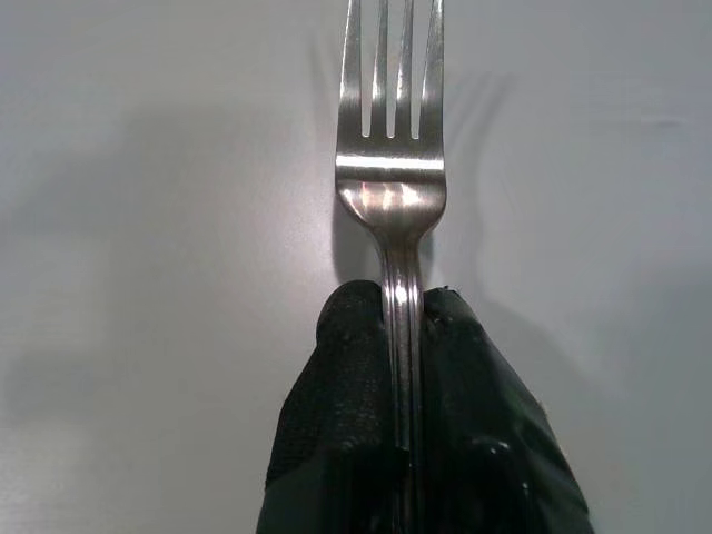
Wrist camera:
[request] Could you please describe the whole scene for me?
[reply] Two black gripper fingers are holding a shiny metal fork by its handle, with its four tines pointing toward the top of the picture. Behind it is a plain, light grey surface with soft shadows and patches of reflected light.
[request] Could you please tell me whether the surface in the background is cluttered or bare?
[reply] Mostly bare
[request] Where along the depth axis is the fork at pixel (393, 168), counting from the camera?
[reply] 10.0 centimeters.
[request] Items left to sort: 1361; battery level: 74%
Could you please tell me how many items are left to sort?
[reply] There are 1361 items left to sort.
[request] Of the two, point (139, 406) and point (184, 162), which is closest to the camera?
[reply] Point (139, 406).
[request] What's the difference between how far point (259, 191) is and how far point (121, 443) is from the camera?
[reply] 2.3 centimeters.
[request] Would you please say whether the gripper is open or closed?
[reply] The gripper is closed around the handle of a fork.
